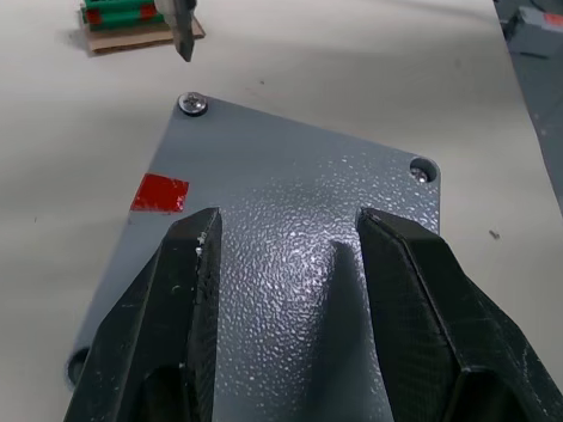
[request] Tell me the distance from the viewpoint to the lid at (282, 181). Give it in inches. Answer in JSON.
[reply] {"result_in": 4.6}
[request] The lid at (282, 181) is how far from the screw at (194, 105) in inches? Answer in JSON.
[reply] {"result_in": 1.4}
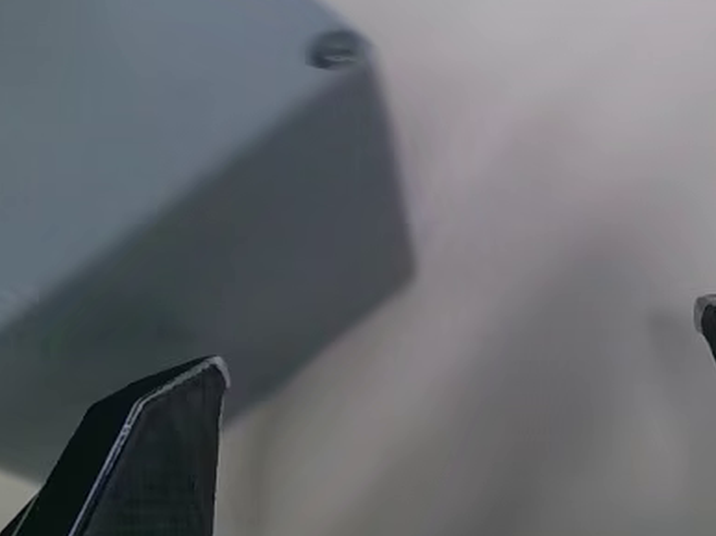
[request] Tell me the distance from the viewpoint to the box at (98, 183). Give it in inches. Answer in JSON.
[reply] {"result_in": 3.6}
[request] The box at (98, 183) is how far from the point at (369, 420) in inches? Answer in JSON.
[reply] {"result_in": 2.5}
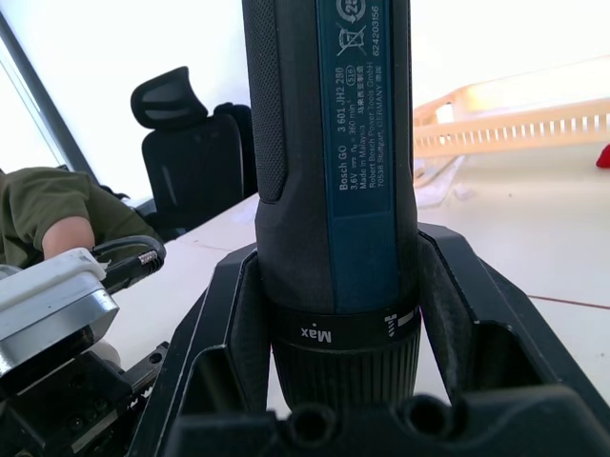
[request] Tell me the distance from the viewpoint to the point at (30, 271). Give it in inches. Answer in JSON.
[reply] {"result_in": 4.2}
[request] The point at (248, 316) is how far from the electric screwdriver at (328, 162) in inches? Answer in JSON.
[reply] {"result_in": 1.3}
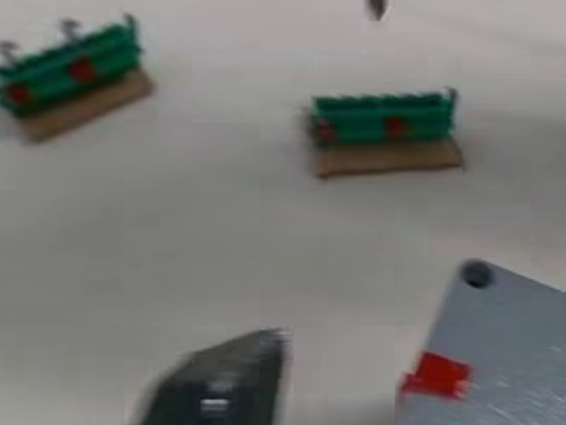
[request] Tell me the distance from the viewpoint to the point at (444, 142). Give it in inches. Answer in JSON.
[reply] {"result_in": 10.2}
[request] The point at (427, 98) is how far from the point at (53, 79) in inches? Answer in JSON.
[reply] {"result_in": 4.3}
